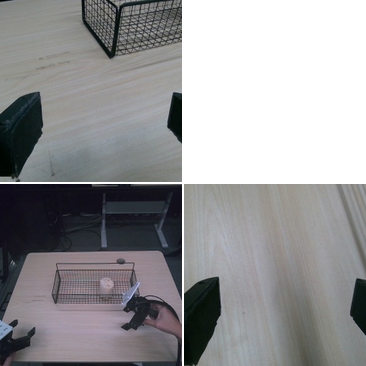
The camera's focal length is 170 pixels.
**Estimate, in the real 3D scene, the distance from point (326, 207) to point (220, 325). Answer in mm. A rough figure will do. Digits only.**
158

**How much distance separates the camera from point (313, 260), in mm? A rough figure will do. Digits only.**
169

**What's the camera depth reading for point (326, 207), in mm? A rough figure will do. Digits only.**
176

**Looking at this photo, is point (203, 201) or point (206, 354) farther from where the picture was taken?**
point (203, 201)

**From point (203, 201), how far is point (206, 354), in mm? A rough figure will do. Digits only.**
163

**Report the depth value at point (363, 240). Answer in mm. A rough figure will do. Digits only.**
168

**Calculate the distance from point (363, 240) to point (329, 217). Answer in mm. A rough figure will do. Digits only.**
39

